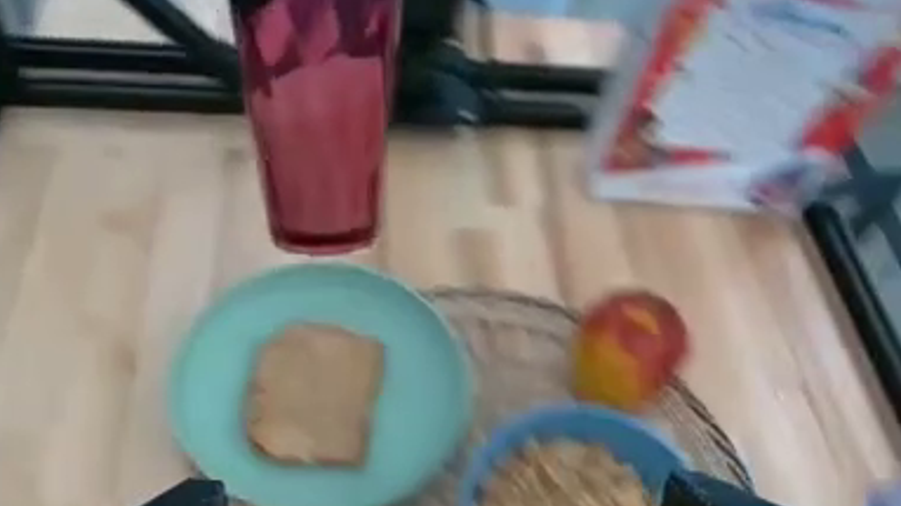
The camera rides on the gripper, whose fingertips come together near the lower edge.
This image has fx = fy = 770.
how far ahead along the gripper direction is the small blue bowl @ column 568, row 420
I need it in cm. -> 33.5 cm
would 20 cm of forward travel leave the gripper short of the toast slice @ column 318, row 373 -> Yep
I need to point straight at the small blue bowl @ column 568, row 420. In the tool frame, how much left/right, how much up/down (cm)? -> 10.3 cm right, 14.4 cm down
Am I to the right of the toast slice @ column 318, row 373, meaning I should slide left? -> Yep
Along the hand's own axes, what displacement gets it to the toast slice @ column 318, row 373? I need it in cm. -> 5.5 cm left, 13.5 cm down, 39.2 cm forward
